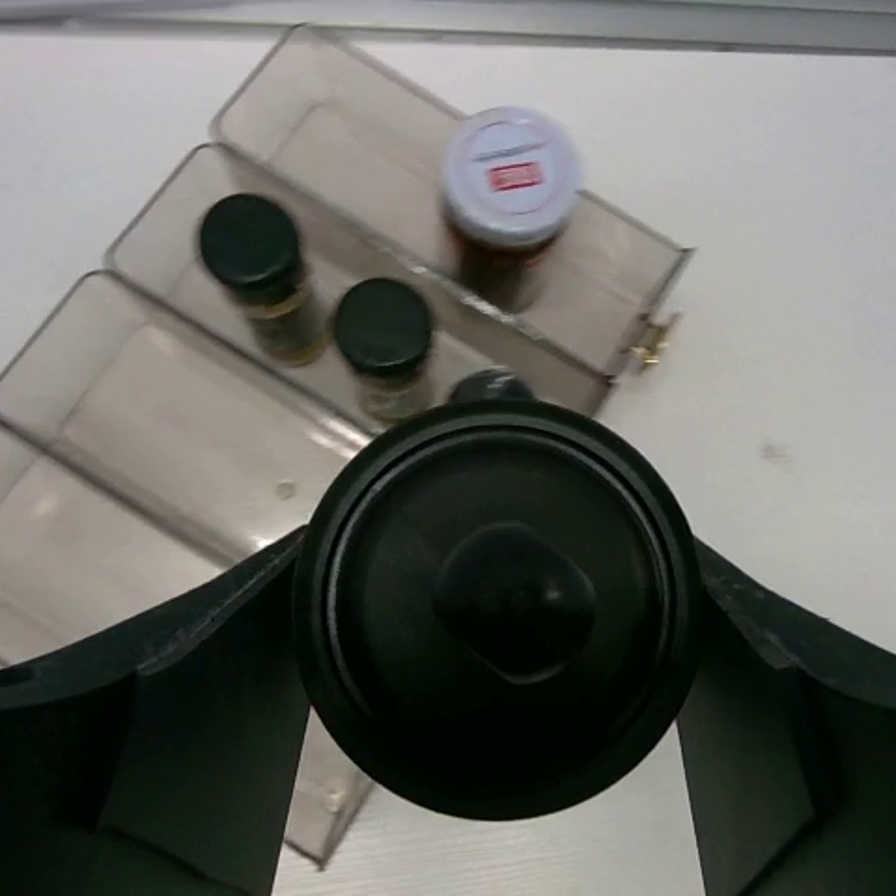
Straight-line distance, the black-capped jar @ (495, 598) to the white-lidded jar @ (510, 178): 10.5 in.
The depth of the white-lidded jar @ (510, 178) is 12.3 in.
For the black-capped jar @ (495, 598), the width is 2.3 in.
